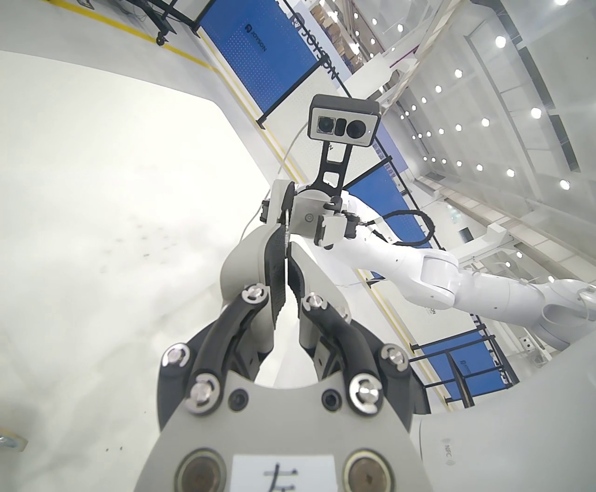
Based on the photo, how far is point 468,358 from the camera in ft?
12.11

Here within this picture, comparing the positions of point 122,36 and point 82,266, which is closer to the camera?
point 82,266

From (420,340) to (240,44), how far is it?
5408mm

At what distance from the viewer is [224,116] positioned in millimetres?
646

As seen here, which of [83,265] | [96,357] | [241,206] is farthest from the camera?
[241,206]

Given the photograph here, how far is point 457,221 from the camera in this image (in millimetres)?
5648

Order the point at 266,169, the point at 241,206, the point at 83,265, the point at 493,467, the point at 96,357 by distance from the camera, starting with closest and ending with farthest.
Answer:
the point at 96,357
the point at 83,265
the point at 493,467
the point at 241,206
the point at 266,169

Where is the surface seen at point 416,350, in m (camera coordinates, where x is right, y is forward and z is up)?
(2.359, 4.064, -1.928)

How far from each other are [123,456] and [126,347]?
0.323 ft

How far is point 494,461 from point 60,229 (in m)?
0.61

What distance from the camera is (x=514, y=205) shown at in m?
4.96

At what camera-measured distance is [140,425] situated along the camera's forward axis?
0.682 feet

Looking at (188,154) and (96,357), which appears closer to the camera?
(96,357)

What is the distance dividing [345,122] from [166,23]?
3.11 metres

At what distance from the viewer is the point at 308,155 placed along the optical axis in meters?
3.10

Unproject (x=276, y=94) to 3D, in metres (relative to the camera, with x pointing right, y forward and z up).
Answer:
(-0.166, 2.837, 1.981)

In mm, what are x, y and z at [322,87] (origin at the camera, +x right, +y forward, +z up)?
(400, 2655, 1939)

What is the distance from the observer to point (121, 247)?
26.5 centimetres

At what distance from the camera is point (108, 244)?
0.25 metres

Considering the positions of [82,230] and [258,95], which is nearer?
[82,230]

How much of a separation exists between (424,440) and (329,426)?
0.44 meters

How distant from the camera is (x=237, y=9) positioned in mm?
2515

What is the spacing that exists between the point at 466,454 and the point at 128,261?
1.769 feet
